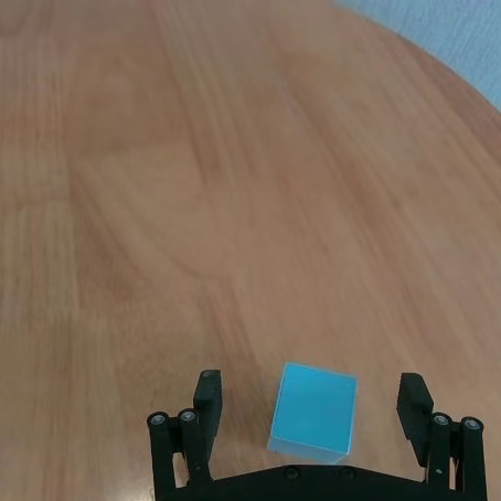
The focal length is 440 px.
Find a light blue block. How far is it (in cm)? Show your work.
Pixel: (310, 411)
Opposite edges: (306, 458), (324, 370)
Span in the image = sqrt((324 - 306)**2 + (458 - 370)**2) = 90 px
Real span ~ 3.6 cm
Depth = focal length * real span / span in the image = 440 * 3.6 / 90 = 17.6 cm
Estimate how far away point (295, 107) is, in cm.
30.8
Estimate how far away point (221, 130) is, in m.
0.289
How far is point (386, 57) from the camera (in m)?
0.350
